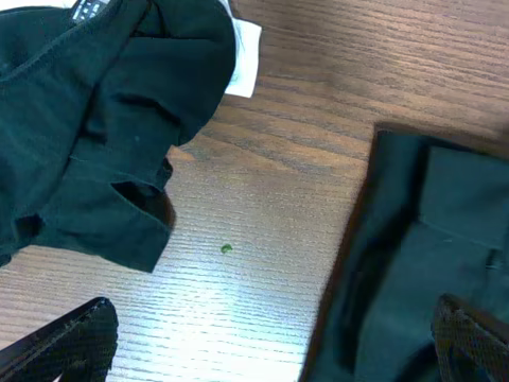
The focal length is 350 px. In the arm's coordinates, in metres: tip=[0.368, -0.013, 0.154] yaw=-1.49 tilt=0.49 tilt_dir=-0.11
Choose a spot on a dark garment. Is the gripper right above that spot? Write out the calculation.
Dark garment: pixel (66, 100)
Spot straight below the gripper: (244, 242)
Error right in the image ≈ -0.108 m
Error up in the image ≈ 0.089 m
Image right, in the arm's axes = (cos(yaw), sin(yaw)) = (cos(-1.49), sin(-1.49)) = (0.081, -0.997)
Image up, in the arm's axes = (-sin(yaw), cos(yaw)) = (0.997, 0.081)
Move = error right · image right + error up · image up = -0.108 · (0.081, -0.997) + 0.089 · (0.997, 0.081) = (0.080, 0.115) m
New position = tip + move = (0.368, -0.013) + (0.080, 0.115) = (0.448, 0.102) m
Distance to move = √(0.080² + 0.115²) = 0.140 m
Lined up (within 0.02 m)? 0.140 ≥ 0.02, so no
